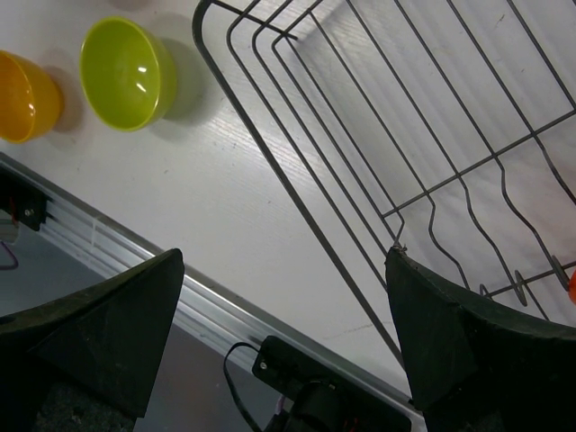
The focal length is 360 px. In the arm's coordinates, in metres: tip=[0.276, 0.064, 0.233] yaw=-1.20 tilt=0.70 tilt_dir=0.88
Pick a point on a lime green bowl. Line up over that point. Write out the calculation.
Lime green bowl: pixel (127, 67)
Going straight down, the gripper lands at: (377, 175)
Gap right in the image: about -0.279 m
Gap up in the image: about 0.110 m
Image right, in the arm's axes = (cos(yaw), sin(yaw)) = (cos(-1.20), sin(-1.20)) = (0.362, -0.932)
Image up, in the arm's axes = (-sin(yaw), cos(yaw)) = (0.932, 0.362)
Move = gap right * image right + gap up * image up = -0.279 * (0.362, -0.932) + 0.110 * (0.932, 0.362) = (0.002, 0.300) m
Goal = tip + move = (0.276, 0.064) + (0.002, 0.300) = (0.278, 0.364) m
Length of the move = sqrt(0.002^2 + 0.300^2) = 0.300 m
Lined up to begin with (within 0.02 m)? 0.300 >= 0.02, so no
